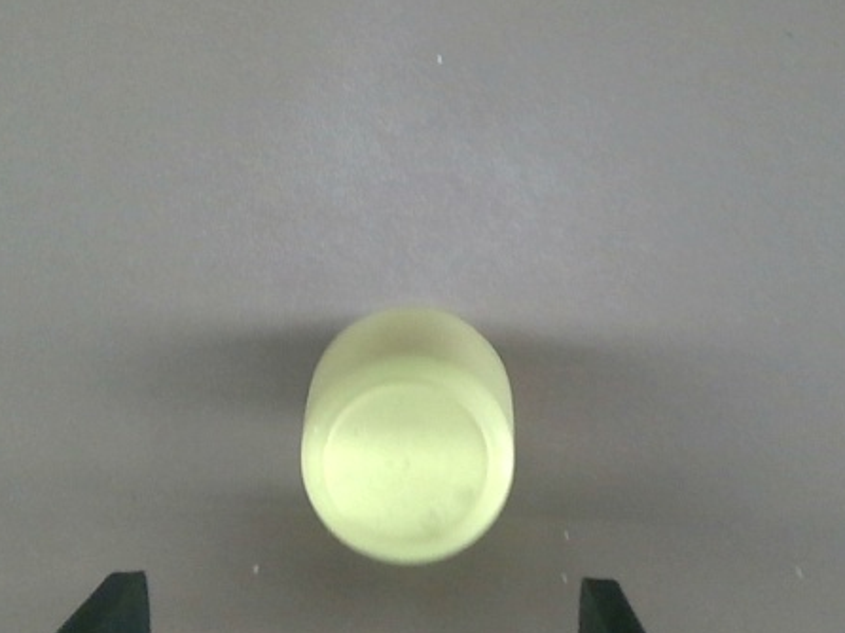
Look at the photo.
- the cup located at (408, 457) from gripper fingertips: 3.8 cm
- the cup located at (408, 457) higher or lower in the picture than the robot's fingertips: higher
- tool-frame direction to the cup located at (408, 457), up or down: up
